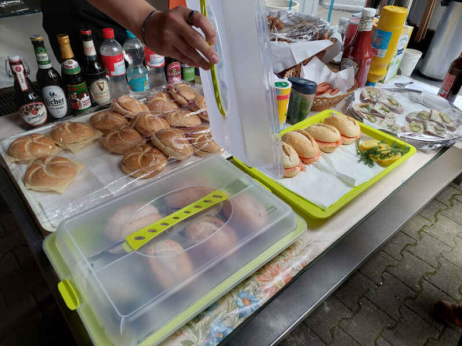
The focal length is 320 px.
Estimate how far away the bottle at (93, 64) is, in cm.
101.8
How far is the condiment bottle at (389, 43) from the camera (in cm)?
123.8
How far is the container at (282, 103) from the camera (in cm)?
93.7
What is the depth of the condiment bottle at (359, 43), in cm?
119.6
